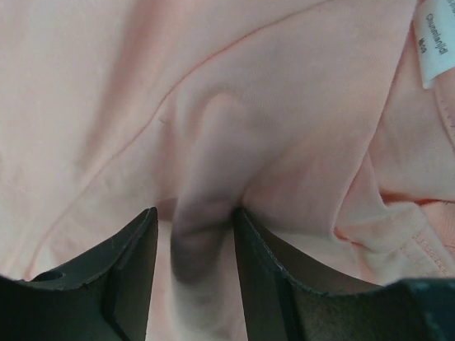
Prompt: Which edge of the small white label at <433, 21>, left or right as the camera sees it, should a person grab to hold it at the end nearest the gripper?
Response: Left

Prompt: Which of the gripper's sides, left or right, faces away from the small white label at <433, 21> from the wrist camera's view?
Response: Left

